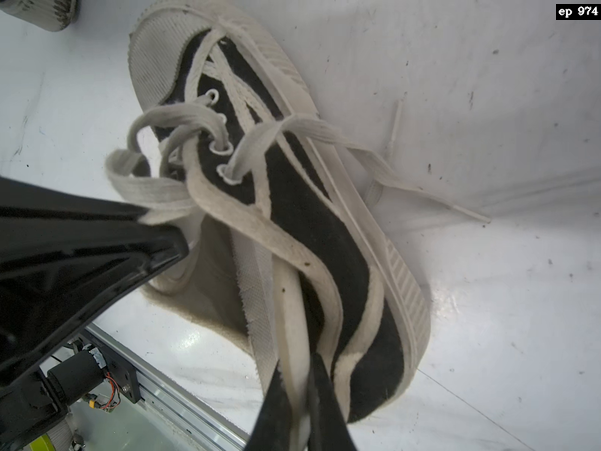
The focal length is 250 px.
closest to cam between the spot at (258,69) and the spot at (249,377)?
When the spot at (258,69) and the spot at (249,377) are compared by distance to the camera, the closer is the spot at (258,69).
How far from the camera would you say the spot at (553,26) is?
The spot at (553,26) is at a depth of 9.8 cm.
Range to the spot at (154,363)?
The distance between the lens and the spot at (154,363) is 34.5 cm.
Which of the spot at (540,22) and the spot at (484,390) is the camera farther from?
When the spot at (540,22) and the spot at (484,390) are compared by camera distance, the farther is the spot at (484,390).
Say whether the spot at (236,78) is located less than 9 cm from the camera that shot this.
No.
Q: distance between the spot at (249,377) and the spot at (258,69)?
Measured point to point, the spot at (249,377) and the spot at (258,69) are 24.8 cm apart.
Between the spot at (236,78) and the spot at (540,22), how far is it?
Taking depth into account, the spot at (540,22) and the spot at (236,78) are 12.9 cm apart.
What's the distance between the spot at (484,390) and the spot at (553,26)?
The spot at (553,26) lies at a distance from the spot at (484,390) of about 16.7 cm.
